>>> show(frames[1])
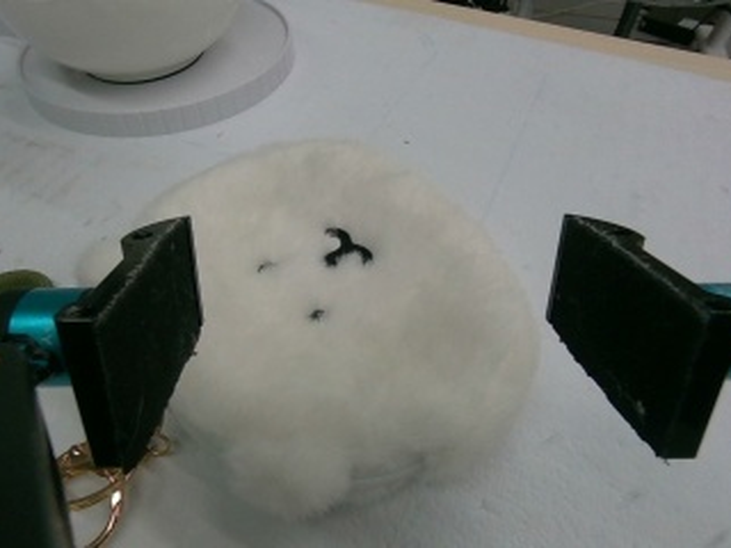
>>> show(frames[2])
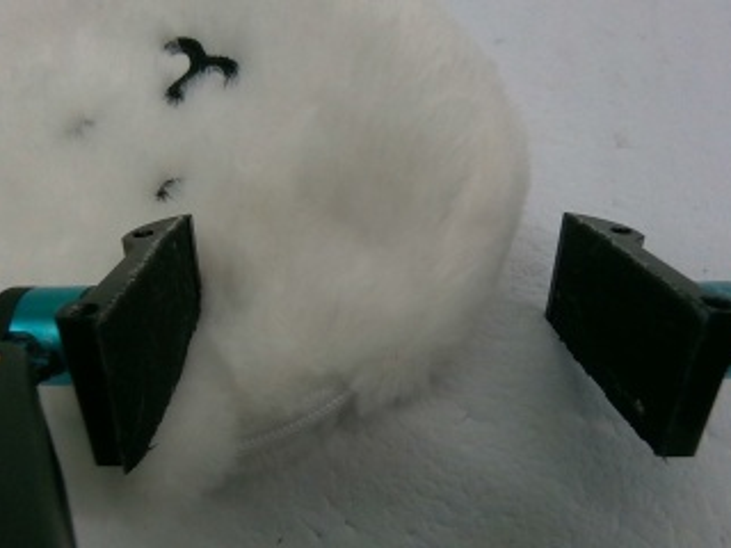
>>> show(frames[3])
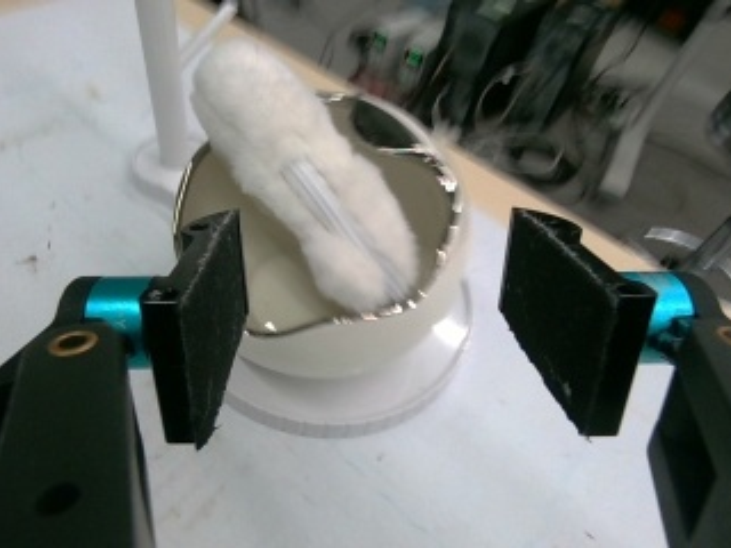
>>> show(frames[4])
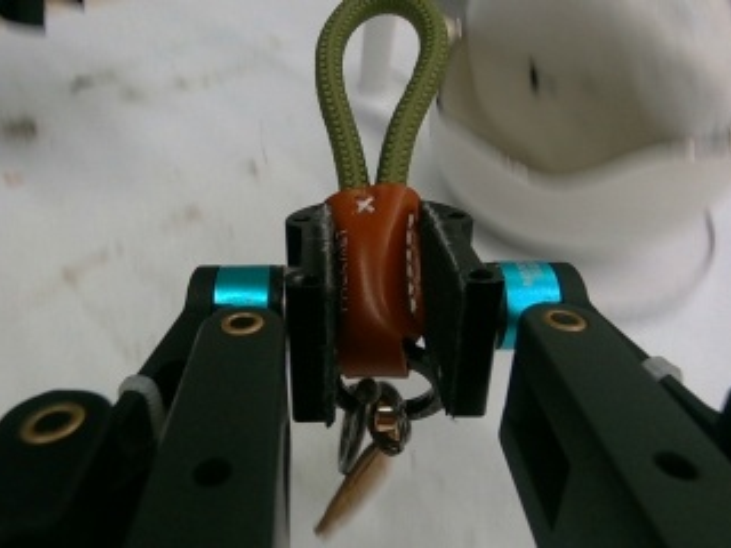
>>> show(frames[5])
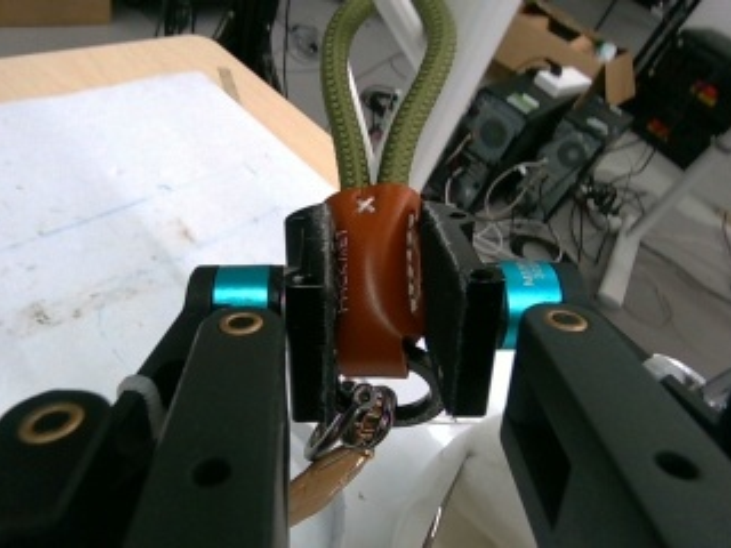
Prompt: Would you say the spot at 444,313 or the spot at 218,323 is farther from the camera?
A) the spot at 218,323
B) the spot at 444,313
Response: B

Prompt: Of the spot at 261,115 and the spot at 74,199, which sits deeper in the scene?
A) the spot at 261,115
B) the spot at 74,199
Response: A

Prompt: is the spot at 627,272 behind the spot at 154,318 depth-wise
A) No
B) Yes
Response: B

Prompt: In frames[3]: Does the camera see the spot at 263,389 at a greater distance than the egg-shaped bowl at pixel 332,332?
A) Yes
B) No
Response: A

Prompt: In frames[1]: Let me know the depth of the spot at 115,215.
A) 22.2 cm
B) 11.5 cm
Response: A

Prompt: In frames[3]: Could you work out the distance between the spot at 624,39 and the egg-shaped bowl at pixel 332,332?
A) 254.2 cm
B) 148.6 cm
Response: A

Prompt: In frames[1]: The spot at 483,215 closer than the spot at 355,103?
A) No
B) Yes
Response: B

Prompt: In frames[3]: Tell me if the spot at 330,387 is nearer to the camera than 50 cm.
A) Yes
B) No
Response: A

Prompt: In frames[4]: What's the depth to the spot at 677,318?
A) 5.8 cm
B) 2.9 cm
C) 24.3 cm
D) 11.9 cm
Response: C

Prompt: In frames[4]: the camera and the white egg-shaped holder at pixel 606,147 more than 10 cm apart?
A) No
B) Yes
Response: B

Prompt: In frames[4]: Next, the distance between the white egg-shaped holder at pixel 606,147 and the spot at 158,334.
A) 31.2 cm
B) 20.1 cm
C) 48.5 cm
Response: B

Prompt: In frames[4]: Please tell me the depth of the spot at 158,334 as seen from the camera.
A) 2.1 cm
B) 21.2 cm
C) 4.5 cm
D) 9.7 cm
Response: B

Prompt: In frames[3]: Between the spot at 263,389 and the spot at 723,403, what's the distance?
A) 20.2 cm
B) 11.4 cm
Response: A

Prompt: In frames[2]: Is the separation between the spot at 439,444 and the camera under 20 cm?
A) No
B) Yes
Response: B

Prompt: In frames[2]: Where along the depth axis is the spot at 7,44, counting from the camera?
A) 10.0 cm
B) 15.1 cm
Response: B

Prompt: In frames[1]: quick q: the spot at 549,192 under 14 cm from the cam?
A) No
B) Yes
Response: A

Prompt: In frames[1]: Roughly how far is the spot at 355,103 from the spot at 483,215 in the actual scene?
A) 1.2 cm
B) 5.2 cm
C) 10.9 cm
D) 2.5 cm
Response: C

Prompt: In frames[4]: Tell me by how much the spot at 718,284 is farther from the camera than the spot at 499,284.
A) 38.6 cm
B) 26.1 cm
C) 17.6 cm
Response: C

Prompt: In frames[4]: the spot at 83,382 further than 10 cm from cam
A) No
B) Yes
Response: B

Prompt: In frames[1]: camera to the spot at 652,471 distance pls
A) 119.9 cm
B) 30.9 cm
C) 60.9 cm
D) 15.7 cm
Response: D

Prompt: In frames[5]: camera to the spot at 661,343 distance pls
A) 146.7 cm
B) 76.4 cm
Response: A

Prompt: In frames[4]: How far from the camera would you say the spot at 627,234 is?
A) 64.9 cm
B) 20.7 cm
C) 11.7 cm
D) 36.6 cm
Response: B

